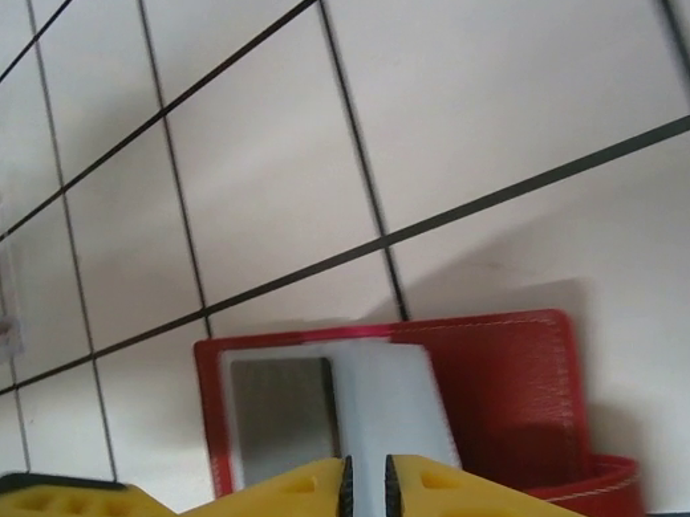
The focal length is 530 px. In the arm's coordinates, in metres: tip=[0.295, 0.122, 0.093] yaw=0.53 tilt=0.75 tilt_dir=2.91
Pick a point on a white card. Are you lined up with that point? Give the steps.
White card: pixel (392, 391)
Spot straight below the gripper: (514, 407)
Offset right in the image: about -0.039 m
Offset up in the image: about 0.002 m
Image right, in the arm's axes = (cos(yaw), sin(yaw)) = (cos(0.53), sin(0.53)) = (0.863, 0.506)
Image up, in the arm's axes = (-sin(yaw), cos(yaw)) = (-0.506, 0.863)
Move = offset right * image right + offset up * image up = -0.039 * (0.863, 0.506) + 0.002 * (-0.506, 0.863) = (-0.035, -0.018) m
Goal = tip + move = (0.295, 0.122) + (-0.035, -0.018) = (0.260, 0.104) m
Distance to move = sqrt((-0.035)^2 + (-0.018)^2) = 0.039 m
Lined up (within 0.02 m)? 0.039 >= 0.02, so no
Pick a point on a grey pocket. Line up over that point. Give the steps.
Grey pocket: pixel (279, 418)
Spot straight below the gripper: (514, 407)
Offset right in the image: about -0.088 m
Offset up in the image: about -0.011 m
Image right, in the arm's axes = (cos(yaw), sin(yaw)) = (cos(0.53), sin(0.53)) = (0.863, 0.506)
Image up, in the arm's axes = (-sin(yaw), cos(yaw)) = (-0.506, 0.863)
Move = offset right * image right + offset up * image up = -0.088 * (0.863, 0.506) + (-0.011) * (-0.506, 0.863) = (-0.070, -0.054) m
Goal = tip + move = (0.295, 0.122) + (-0.070, -0.054) = (0.225, 0.068) m
Distance to move = sqrt((-0.070)^2 + (-0.054)^2) = 0.088 m
Lined up before the move (within 0.02 m)? 0.088 >= 0.02, so no
